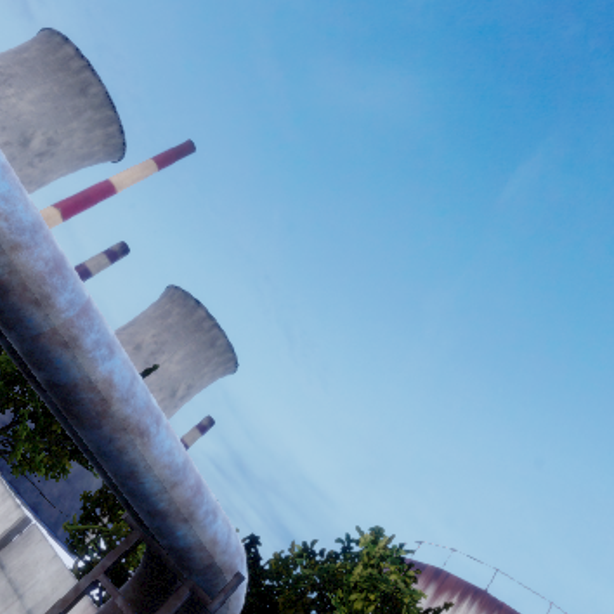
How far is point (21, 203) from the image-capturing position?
380 centimetres

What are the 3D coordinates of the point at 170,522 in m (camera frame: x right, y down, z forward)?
(-1.10, 1.79, 5.25)

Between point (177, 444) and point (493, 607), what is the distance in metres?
76.5

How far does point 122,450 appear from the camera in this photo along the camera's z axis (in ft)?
15.5

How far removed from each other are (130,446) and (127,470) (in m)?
0.24

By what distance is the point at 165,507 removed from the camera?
5.15m

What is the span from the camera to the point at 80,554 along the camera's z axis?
20.3m

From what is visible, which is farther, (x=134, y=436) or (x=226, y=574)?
(x=226, y=574)

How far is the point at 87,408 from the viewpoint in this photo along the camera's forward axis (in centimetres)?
447

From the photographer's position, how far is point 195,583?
576 centimetres

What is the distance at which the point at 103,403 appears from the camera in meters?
4.49

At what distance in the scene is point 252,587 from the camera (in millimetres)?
13947

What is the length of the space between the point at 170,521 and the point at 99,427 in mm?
1201

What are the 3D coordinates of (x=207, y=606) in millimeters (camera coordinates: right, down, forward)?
(-821, 2622, 5535)

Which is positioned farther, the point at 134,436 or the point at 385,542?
the point at 385,542

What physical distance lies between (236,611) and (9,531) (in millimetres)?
10941

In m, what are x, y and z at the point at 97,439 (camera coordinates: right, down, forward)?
(-1.53, 0.95, 4.65)

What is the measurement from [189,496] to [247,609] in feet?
32.9

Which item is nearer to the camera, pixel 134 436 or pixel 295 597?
pixel 134 436

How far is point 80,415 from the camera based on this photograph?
4.50 m

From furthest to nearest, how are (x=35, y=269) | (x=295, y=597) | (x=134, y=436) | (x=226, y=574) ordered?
1. (x=295, y=597)
2. (x=226, y=574)
3. (x=134, y=436)
4. (x=35, y=269)

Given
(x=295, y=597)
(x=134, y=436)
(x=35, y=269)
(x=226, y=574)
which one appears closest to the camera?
(x=35, y=269)

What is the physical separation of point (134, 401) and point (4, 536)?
12.4m
